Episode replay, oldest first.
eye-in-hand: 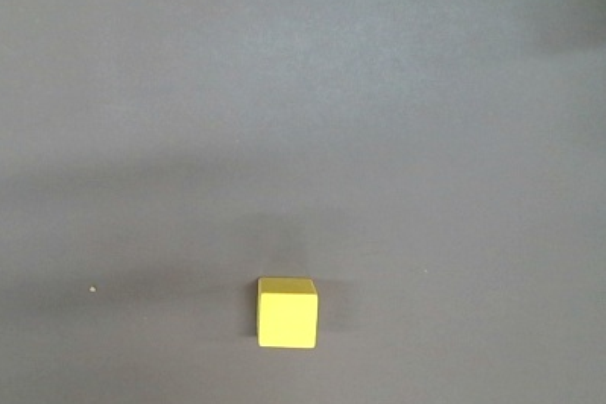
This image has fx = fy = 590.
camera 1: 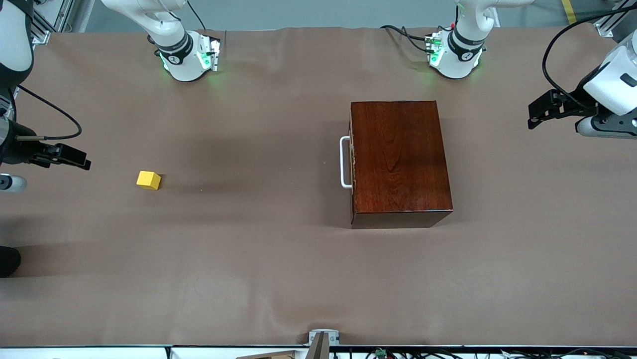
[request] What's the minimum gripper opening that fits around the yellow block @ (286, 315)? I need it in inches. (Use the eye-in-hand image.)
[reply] approx. 2.1 in
